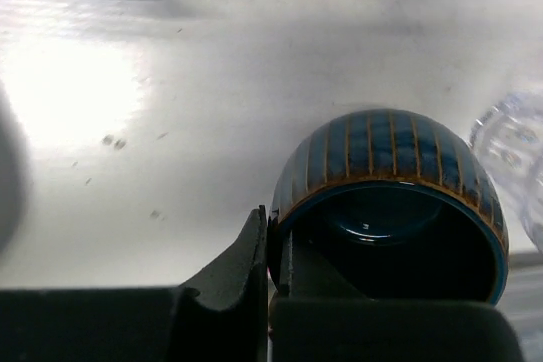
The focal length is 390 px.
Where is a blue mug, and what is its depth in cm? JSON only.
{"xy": [392, 197], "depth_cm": 16.0}
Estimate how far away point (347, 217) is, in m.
0.167
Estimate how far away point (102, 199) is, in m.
0.186
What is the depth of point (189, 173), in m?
0.190
